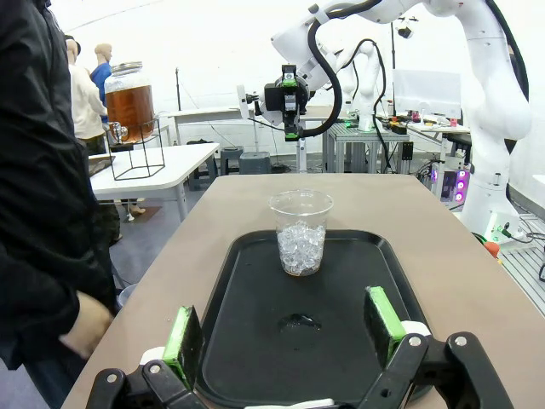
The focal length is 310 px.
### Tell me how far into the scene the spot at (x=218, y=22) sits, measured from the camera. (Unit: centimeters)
310.4 cm

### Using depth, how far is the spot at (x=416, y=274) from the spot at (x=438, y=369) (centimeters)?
38.0 cm

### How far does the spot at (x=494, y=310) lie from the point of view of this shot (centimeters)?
32.8 cm

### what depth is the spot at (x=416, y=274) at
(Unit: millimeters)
428 mm

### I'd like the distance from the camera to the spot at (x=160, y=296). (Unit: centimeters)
41.3 cm

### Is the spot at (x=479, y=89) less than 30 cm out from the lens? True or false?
false

